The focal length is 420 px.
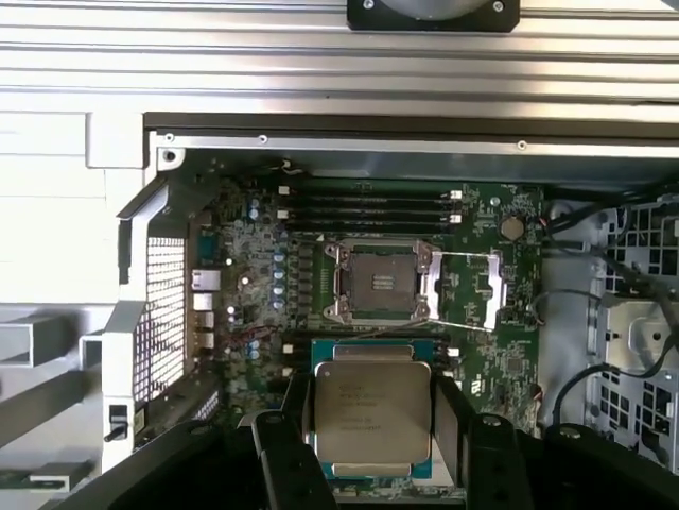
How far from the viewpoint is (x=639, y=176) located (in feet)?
1.097

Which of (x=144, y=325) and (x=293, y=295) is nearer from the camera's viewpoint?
(x=144, y=325)

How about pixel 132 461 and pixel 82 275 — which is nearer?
pixel 132 461

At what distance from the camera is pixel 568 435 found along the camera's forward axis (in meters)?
0.107

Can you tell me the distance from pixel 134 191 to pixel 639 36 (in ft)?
1.497

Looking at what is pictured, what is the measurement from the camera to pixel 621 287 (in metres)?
0.354

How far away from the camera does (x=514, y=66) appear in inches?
15.26

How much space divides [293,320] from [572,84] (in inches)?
13.31

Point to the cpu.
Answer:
(370,409)

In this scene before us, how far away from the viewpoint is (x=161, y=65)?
391mm

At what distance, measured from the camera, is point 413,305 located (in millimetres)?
369

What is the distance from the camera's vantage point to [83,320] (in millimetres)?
396

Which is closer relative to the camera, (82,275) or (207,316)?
(207,316)

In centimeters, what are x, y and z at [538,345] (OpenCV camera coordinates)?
(17.9, 7.7, 37.6)

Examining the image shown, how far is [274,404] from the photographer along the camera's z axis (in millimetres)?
376

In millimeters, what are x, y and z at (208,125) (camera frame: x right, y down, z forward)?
(-70, -71, 222)

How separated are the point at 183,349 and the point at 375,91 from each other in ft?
0.930

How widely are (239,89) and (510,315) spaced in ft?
1.061

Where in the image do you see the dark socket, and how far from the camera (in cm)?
(381, 283), 37.1 cm
